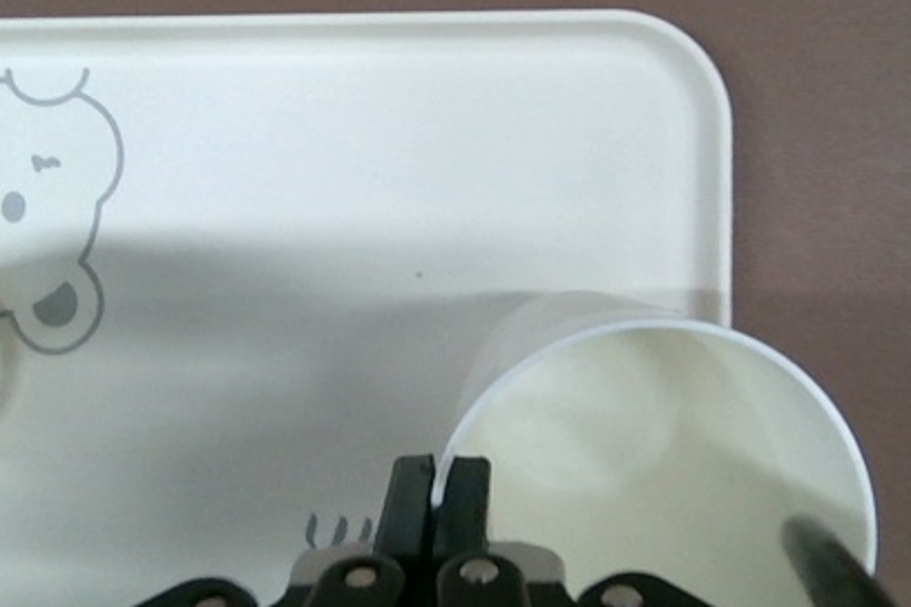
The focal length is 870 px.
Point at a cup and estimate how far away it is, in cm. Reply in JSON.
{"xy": [653, 440], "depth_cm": 23.0}
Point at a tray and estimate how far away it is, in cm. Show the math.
Position in the image: (246, 239)
Edges: (247, 18), (256, 592)
Span in pixels = √((256 - 247)² + (592 - 18)²) = 574 px
Physical span ≈ 17.3 cm
Depth = focal length × physical span / span in pixels = 870 × 17.3 / 574 = 26.2 cm
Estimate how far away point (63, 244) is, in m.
0.271
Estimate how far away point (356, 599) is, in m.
0.112
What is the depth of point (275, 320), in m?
0.262
